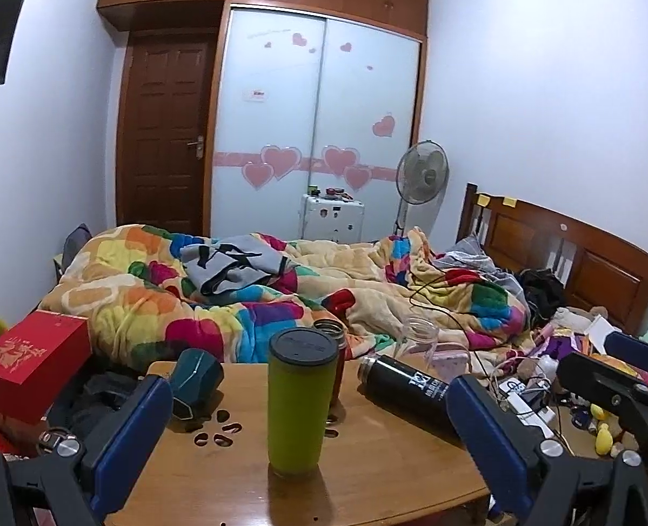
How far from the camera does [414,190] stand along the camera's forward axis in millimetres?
2033

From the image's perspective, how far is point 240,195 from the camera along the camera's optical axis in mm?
2332

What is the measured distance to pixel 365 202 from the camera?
100.70 inches

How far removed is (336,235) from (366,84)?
121.7cm

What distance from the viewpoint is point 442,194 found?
2.19m

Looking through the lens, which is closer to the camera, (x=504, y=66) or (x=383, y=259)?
(x=383, y=259)

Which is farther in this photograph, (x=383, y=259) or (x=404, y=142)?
(x=404, y=142)

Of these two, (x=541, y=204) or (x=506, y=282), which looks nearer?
(x=506, y=282)

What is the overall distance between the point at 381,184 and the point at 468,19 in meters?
1.49

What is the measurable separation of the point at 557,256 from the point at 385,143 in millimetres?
1601

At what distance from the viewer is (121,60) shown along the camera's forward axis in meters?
2.15

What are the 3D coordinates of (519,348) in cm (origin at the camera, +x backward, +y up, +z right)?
(-93.1, -27.1, 64.8)

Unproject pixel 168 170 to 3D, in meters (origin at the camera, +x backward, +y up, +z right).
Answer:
(-2.652, 0.844, -1.368)

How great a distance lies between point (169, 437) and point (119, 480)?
363mm

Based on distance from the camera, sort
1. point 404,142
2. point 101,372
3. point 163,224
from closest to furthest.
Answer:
point 101,372
point 404,142
point 163,224

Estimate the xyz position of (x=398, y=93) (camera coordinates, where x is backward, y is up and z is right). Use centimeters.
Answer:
(-232.1, 133.6, 58.6)

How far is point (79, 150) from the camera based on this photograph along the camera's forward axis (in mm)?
1859

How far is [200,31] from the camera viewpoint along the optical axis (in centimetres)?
227.0

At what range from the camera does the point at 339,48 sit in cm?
210.6

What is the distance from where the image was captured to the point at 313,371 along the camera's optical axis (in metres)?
0.27

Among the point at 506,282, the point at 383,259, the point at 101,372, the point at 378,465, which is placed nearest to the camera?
the point at 378,465

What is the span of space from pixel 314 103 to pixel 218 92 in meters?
0.69

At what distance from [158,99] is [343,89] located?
1.61m
